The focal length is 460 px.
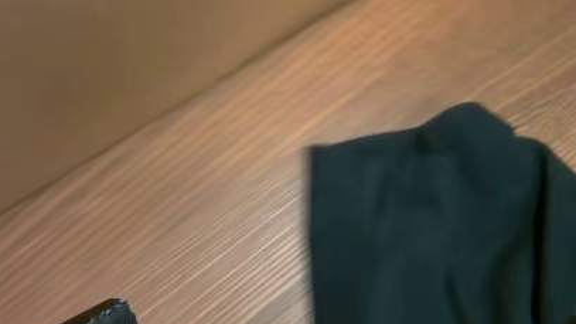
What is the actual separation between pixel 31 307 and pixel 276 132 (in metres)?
0.194

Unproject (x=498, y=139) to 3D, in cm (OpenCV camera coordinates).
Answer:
(14.6, -1.6, 30.2)

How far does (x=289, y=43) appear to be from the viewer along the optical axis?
37.9 cm

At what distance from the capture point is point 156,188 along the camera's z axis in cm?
33.9

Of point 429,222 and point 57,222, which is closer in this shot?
point 429,222

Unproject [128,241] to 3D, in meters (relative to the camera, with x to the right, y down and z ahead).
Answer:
(-0.106, 0.053, 0.325)

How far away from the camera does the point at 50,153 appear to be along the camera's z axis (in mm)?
322

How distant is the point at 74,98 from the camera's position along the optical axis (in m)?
0.297

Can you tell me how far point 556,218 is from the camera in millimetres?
272

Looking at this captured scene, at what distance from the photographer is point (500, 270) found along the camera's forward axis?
0.918ft

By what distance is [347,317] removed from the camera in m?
0.283

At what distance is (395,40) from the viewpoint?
0.369m

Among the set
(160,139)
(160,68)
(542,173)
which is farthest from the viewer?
(160,139)

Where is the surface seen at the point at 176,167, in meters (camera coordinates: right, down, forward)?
(-0.079, 0.004, 0.344)

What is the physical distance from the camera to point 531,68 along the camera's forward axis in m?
0.344

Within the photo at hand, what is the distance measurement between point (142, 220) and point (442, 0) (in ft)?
0.972

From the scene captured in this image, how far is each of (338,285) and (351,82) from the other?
0.156m

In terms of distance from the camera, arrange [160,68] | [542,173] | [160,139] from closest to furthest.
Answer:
[542,173]
[160,68]
[160,139]

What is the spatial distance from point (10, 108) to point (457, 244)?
27.6cm

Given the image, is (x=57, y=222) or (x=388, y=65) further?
(x=388, y=65)

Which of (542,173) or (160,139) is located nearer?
(542,173)

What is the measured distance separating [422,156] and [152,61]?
19.3cm

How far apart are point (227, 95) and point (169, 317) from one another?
16.5 centimetres
